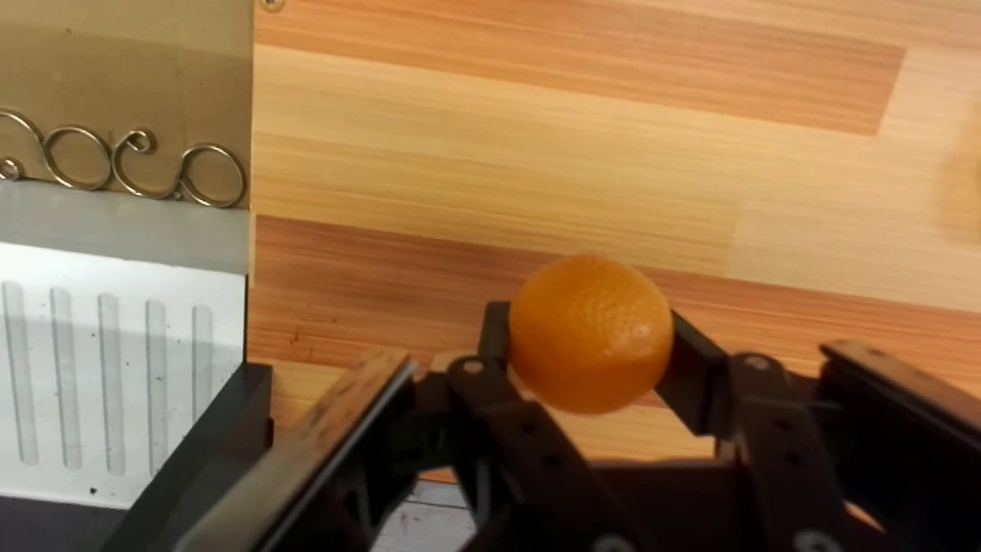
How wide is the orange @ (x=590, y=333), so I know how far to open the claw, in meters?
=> 0.041 m
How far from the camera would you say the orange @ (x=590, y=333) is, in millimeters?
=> 138 mm
